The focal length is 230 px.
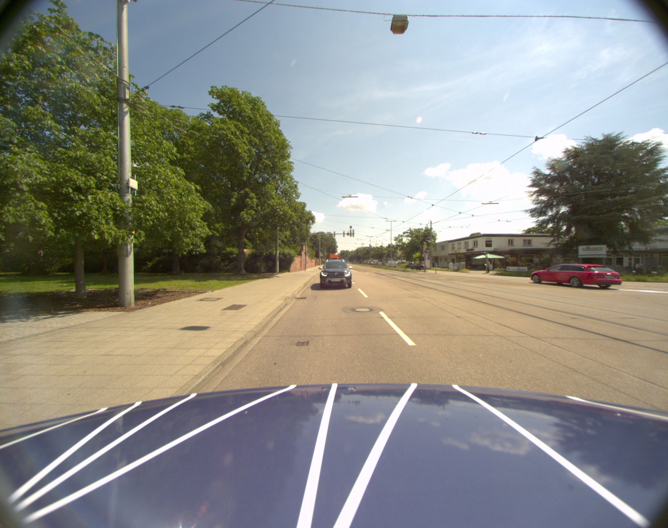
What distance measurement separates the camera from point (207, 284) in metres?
15.0

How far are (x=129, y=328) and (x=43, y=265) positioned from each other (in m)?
24.6

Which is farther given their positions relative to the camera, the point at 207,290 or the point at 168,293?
the point at 207,290

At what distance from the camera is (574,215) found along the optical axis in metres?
31.2

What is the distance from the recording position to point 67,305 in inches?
299

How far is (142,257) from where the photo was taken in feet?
31.7

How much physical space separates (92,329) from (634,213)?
46045mm

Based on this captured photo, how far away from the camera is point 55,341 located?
15.4 ft

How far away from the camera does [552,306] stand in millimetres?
8840

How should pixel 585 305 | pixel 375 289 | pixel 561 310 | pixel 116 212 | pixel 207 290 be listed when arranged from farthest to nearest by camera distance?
pixel 375 289
pixel 207 290
pixel 585 305
pixel 561 310
pixel 116 212

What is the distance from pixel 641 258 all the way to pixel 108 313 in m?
64.8

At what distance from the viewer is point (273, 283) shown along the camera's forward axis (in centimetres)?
1560

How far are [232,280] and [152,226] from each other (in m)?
9.43

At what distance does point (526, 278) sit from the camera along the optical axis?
78.6 feet

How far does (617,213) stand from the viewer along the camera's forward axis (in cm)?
2677

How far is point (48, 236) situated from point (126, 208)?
1.81 m

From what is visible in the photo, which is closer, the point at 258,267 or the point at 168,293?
the point at 168,293

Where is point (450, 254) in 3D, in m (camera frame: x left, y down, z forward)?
(-28.91, -3.07, 58.79)

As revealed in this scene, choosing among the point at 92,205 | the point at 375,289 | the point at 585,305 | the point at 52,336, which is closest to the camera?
the point at 52,336

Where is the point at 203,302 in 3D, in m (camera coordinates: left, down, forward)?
(5.03, 1.36, 8.94)

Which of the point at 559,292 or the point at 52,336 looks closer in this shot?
the point at 52,336

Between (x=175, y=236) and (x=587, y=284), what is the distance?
71.6 ft

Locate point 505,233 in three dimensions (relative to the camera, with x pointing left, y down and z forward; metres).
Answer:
(-32.46, -6.27, 44.68)
